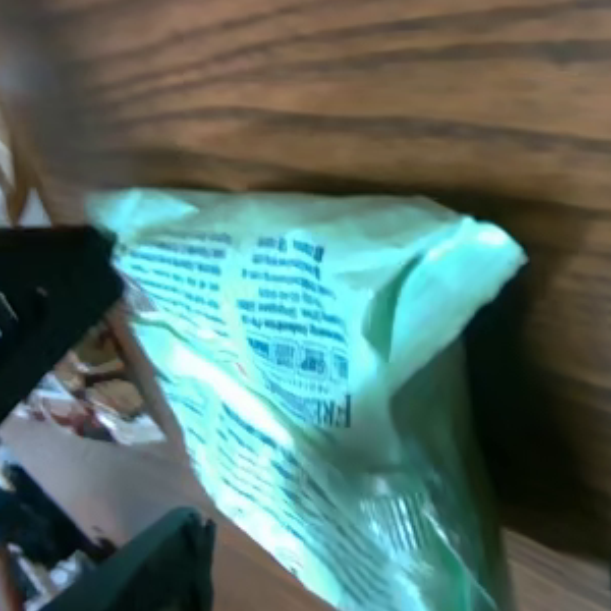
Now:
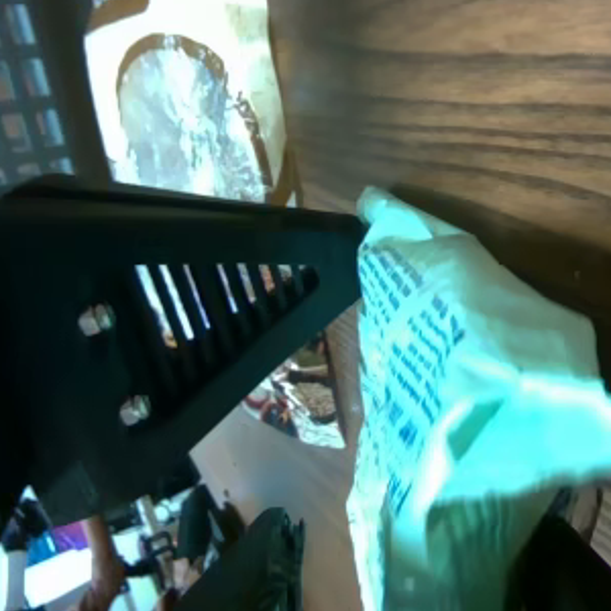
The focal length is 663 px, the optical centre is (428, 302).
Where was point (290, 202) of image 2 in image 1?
[33, 199]
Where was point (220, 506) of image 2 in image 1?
[96, 542]
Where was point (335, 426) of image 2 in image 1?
[147, 419]
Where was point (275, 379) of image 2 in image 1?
[73, 388]
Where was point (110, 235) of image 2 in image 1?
out of view
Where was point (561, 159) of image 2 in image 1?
[219, 84]
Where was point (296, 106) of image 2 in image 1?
[6, 94]
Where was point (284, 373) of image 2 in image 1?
[77, 379]
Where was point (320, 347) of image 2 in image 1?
[108, 343]
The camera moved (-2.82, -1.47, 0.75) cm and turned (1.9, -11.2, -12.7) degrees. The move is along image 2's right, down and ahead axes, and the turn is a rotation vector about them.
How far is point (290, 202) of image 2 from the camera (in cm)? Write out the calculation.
In image 1: (33, 199)
Lens distortion: small
Without the rotation = (33, 199) rotated by (-1.9, 11.2, 12.7) degrees = (219, 166)
Shift in x = 219 - 290 = -71 px
Pixels from centre = 219 - 428 = -209 px
Depth = (focal length * move right - pixels from centre * move ahead) / shift = (663 * (-2.82) - (-209) * 0.75) / (-71) = (-1869.66 - (-156.75)) / (-71) = -1712.91 / (-71) = 24.1 cm
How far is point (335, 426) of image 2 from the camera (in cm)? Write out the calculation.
In image 1: (147, 419)
Lens distortion: small
Without the rotation = (147, 419) rotated by (-1.9, 11.2, 12.7) degrees = (268, 386)
Shift in x = 268 - 335 = -67 px
Pixels from centre = 268 - 428 = -160 px
Depth = (focal length * move right - pixels from centre * move ahead) / shift = (663 * (-2.82) - (-160) * 0.75) / (-67) = (-1869.66 - (-120)) / (-67) = -1749.66 / (-67) = 26.1 cm
